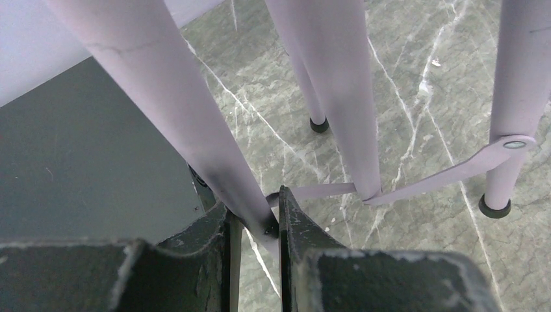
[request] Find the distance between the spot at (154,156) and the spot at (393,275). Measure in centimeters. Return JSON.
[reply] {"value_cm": 28.8}
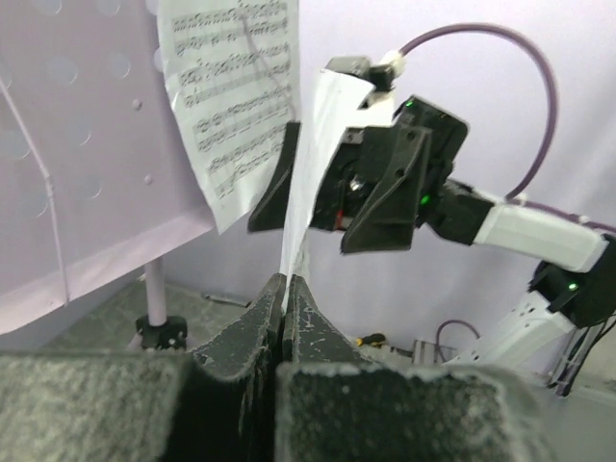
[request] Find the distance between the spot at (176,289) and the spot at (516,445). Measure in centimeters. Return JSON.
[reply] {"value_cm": 108.1}
